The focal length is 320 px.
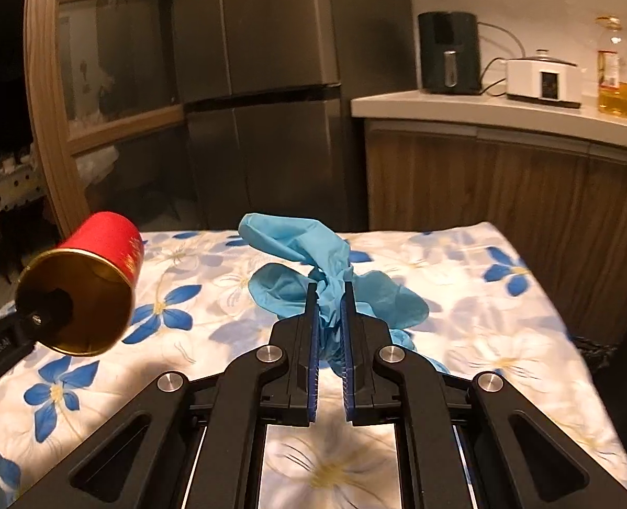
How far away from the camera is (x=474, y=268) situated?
0.361 metres

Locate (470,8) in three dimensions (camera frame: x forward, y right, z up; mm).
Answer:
(841, 608, 935)

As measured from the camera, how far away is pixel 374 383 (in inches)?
2.93

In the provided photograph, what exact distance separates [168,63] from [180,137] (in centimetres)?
34.0

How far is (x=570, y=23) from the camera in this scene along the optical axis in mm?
631

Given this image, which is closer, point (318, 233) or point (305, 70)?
point (318, 233)

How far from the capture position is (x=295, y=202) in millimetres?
946

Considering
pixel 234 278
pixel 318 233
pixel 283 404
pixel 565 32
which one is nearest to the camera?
pixel 283 404

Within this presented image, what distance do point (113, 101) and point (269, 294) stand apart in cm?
125.3

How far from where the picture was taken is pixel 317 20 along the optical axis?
61.2cm

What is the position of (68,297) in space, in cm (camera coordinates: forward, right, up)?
(15.0, -14.8, -3.1)

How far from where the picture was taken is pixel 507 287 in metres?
0.318

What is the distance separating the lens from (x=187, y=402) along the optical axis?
0.068 m

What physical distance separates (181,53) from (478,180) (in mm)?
1119

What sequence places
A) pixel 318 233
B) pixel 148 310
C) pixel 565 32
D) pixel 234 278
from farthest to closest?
pixel 565 32 > pixel 234 278 > pixel 148 310 > pixel 318 233

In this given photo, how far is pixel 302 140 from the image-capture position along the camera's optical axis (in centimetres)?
82.0

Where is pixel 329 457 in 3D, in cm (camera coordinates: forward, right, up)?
(17.8, 0.9, -13.4)

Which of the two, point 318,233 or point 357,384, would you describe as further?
point 318,233

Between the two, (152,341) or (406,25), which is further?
(406,25)

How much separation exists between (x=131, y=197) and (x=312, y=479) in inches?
49.96

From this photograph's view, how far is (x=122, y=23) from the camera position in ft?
2.730

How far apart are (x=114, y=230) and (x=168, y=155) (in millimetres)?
1236

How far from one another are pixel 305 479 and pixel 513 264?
0.343 m
